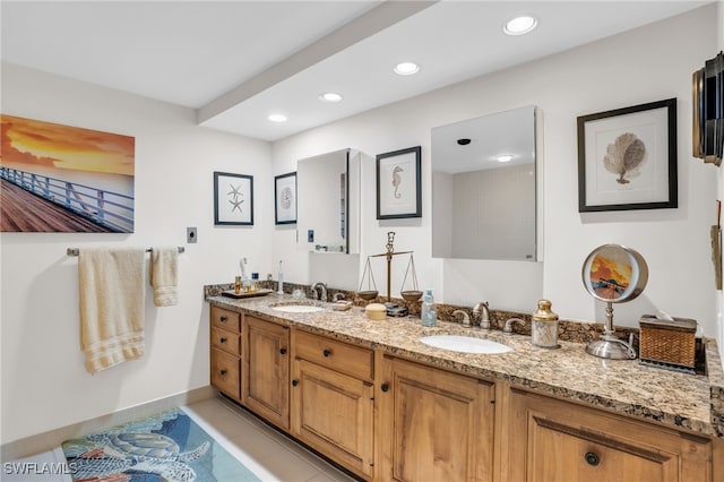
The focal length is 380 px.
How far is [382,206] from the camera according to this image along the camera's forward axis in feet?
8.58

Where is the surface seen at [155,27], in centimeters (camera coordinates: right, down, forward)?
(-103, -106, 190)

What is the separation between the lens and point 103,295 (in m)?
2.52

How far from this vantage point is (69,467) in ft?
7.12

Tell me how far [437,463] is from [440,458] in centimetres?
3

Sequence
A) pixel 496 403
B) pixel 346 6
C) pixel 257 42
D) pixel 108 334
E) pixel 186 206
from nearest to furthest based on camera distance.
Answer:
pixel 496 403 → pixel 346 6 → pixel 257 42 → pixel 108 334 → pixel 186 206

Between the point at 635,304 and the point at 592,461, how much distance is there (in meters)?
0.76

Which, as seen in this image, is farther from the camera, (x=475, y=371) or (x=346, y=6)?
(x=346, y=6)

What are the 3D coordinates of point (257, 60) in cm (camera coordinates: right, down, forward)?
(-62, -106, 224)

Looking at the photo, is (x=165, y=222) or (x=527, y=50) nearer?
(x=527, y=50)

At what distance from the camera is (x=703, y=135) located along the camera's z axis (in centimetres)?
119

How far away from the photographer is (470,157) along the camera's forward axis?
2.10 meters

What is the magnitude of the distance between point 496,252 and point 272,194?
7.45 ft

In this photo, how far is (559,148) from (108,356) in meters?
2.98

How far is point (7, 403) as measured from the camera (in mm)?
2266

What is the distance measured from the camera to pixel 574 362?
4.88 feet

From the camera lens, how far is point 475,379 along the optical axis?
147 cm

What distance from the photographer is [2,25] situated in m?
1.87

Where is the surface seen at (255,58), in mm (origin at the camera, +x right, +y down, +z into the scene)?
(-622, -1063, 2217)

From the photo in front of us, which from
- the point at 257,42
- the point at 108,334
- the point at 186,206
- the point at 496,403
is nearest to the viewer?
the point at 496,403

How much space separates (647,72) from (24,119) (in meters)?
3.34

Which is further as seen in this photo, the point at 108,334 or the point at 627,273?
the point at 108,334

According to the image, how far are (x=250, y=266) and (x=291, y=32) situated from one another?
206cm
